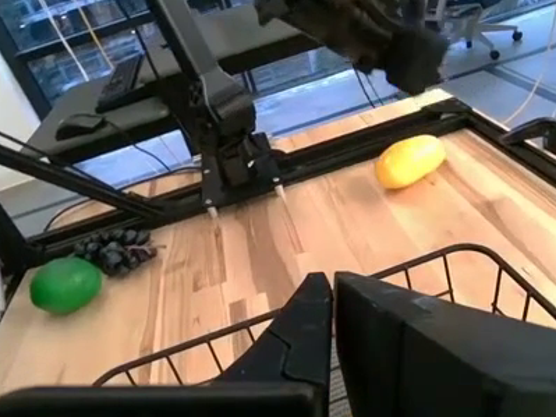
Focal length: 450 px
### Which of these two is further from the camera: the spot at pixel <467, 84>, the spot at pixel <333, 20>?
The spot at pixel <467, 84>

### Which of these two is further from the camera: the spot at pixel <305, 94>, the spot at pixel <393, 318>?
The spot at pixel <305, 94>

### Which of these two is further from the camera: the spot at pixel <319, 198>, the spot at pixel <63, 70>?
The spot at pixel <63, 70>

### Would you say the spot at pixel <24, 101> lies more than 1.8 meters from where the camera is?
Yes

